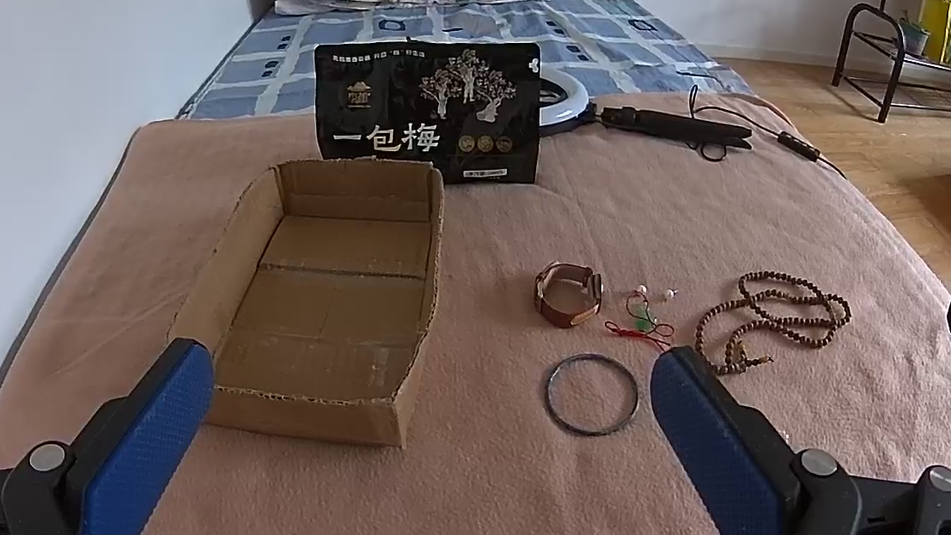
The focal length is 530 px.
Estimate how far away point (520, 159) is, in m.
0.555
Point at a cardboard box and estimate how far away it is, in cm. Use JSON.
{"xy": [312, 299], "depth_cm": 43.3}
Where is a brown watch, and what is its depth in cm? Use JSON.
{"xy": [564, 291], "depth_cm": 43.5}
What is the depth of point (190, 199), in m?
0.564
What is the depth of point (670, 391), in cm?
9.6
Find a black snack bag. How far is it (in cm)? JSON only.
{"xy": [460, 109], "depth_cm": 54.7}
